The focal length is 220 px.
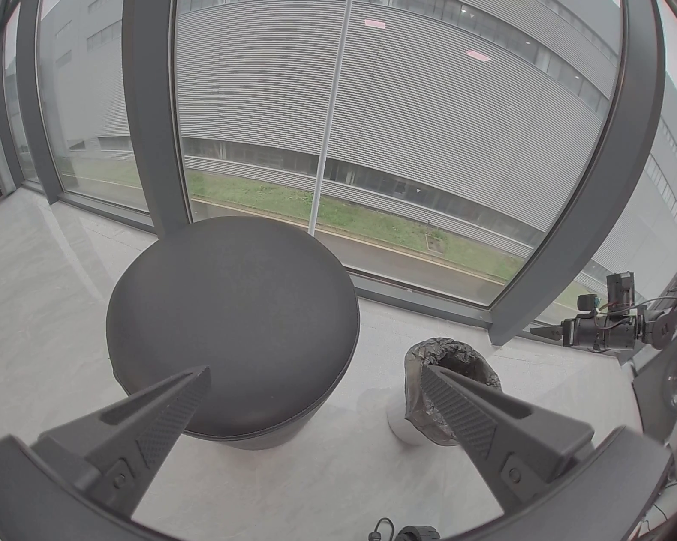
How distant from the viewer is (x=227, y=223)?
31.0 cm

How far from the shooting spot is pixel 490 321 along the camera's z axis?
2.837ft

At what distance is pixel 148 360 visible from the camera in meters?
0.153

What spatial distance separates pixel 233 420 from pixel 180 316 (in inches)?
4.56

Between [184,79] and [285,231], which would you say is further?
[184,79]

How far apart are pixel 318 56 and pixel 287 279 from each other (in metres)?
0.613

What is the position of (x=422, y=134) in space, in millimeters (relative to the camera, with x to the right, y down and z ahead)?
(248, -380, 551)

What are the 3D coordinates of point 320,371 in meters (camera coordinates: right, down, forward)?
(-0.016, 0.096, 0.202)

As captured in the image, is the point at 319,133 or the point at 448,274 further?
the point at 448,274

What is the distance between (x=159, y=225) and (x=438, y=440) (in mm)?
1122

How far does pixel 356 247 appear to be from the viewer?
0.843 meters

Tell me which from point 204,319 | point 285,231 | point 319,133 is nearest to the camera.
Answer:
point 204,319

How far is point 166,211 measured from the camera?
2.328 feet

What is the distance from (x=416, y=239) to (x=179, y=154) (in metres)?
0.957

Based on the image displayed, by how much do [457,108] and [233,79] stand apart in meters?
0.665

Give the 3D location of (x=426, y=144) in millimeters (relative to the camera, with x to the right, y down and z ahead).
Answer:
(260, -357, 567)

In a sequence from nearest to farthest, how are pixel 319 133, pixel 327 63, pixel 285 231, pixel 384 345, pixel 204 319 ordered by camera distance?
pixel 204 319 → pixel 285 231 → pixel 327 63 → pixel 319 133 → pixel 384 345

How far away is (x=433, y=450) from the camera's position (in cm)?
51.7

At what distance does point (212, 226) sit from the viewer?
29.8cm

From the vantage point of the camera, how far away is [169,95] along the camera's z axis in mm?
492

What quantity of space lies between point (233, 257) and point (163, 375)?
0.528ft

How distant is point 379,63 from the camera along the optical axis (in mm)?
443

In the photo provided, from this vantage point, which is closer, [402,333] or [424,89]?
[424,89]
